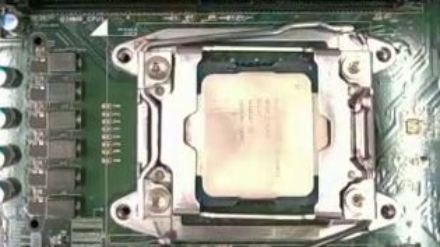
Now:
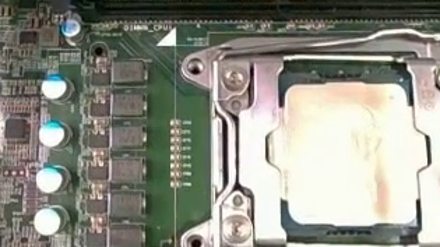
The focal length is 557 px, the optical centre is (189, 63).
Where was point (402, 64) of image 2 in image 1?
[311, 54]
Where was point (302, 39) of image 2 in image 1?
[222, 30]
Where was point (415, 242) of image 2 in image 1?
[312, 211]
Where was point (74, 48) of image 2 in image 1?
[16, 38]
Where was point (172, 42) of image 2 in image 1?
[104, 32]
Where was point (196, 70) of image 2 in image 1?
[125, 58]
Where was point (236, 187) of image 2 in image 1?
[158, 164]
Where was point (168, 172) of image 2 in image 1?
[99, 150]
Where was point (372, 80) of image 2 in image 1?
[282, 69]
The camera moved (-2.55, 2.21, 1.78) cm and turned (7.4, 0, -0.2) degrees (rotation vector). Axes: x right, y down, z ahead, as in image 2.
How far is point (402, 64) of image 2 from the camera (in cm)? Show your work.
Same point in image 1: (311, 54)
Lens distortion: small
With the camera's turn undone = (311, 54) rotated by (-7.4, 0, 0.2) degrees = (312, 127)
Disparity in x = 312 - 402 = -90 px
Pixels from centre = 312 - 189 = 123 px
Depth = (focal length * move right - pixels from centre * move ahead) / disparity = (557 * (-2.55) - 123 * 1.78) / (-90) = (-1420.35 - 218.94) / (-90) = -1639.29 / (-90) = 18.2 cm
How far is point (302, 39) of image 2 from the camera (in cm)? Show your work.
Same point in image 1: (222, 30)
Lens distortion: small
With the camera's turn undone = (222, 30) rotated by (-7.4, 0, 0.2) degrees = (222, 102)
Disparity in x = 222 - 302 = -80 px
Pixels from centre = 222 - 189 = 33 px
Depth = (focal length * move right - pixels from centre * move ahead) / disparity = (557 * (-2.55) - 33 * 1.78) / (-80) = (-1420.35 - 58.74) / (-80) = -1479.09 / (-80) = 18.5 cm
